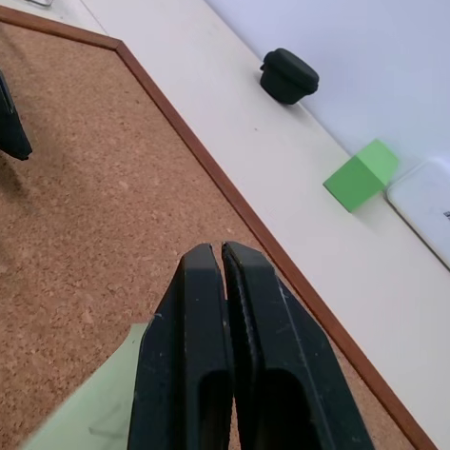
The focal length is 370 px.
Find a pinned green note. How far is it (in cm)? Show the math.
Position in the image: (369, 169)
Opposite edges: (349, 159), (378, 191)
Size in the image = √((378 - 349)² + (191 - 159)²) = 43 px
Physical size ≈ 4.5 cm
Distance = focal length · physical size / size in the image = 370 · 4.5 / 43 = 38.7 cm
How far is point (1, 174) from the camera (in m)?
0.161
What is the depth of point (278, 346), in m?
0.060
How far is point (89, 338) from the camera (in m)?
0.136
